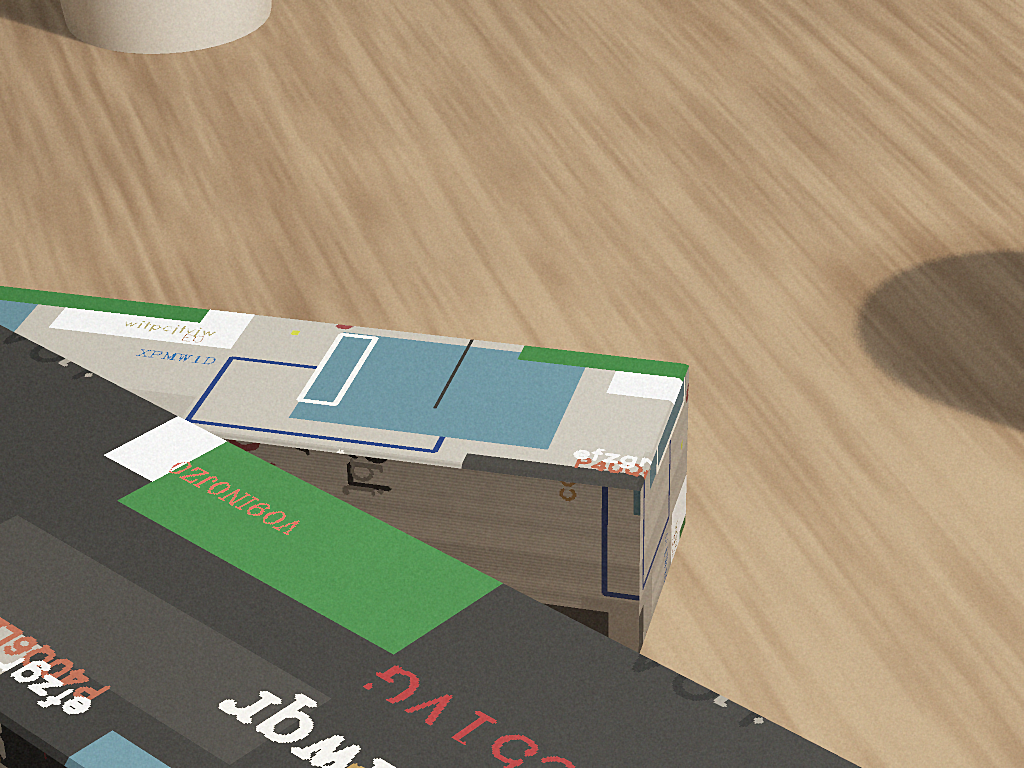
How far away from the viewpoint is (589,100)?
66.7cm

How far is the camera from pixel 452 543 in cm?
44.8

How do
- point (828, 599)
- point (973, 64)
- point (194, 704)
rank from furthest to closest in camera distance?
point (973, 64) > point (828, 599) > point (194, 704)

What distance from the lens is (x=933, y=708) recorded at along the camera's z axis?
0.437 m

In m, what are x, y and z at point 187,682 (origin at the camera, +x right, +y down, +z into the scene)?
(-0.040, 0.037, 0.304)

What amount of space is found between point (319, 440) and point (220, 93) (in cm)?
25.0

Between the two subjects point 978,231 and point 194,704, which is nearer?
point 194,704

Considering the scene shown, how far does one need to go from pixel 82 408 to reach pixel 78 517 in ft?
0.096

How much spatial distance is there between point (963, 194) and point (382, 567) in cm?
32.5

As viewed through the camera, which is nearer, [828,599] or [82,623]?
[82,623]

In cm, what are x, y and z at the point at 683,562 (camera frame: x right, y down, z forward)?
(3.3, 3.5, 47.7)

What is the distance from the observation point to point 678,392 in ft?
1.510

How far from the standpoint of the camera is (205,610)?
0.317 metres

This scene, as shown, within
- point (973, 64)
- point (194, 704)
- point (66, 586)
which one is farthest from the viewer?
point (973, 64)

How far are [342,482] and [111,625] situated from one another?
0.135 metres

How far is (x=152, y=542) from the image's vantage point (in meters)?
0.330

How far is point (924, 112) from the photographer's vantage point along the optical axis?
656 mm

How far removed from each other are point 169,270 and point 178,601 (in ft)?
0.904

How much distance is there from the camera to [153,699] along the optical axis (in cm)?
30.1

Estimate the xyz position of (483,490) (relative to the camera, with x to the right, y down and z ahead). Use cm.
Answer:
(-0.5, 1.9, 44.0)

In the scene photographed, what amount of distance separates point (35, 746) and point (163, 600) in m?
0.031

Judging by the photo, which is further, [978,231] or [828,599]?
[978,231]

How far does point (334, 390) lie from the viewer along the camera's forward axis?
46.2 centimetres
